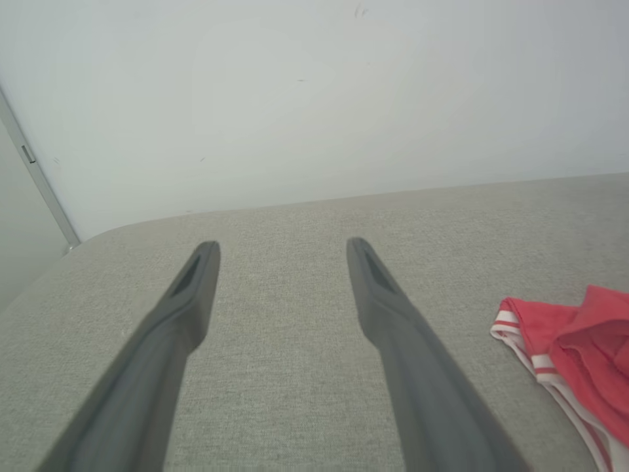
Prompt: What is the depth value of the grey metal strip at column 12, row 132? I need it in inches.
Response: Approximately 21.9 in.

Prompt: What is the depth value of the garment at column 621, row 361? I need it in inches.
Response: Approximately 7.0 in.

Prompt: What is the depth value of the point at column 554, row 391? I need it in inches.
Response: Approximately 7.8 in.

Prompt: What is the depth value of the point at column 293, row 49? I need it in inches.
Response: Approximately 20.7 in.

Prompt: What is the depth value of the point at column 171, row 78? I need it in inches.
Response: Approximately 21.4 in.

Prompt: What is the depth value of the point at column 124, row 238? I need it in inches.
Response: Approximately 17.9 in.

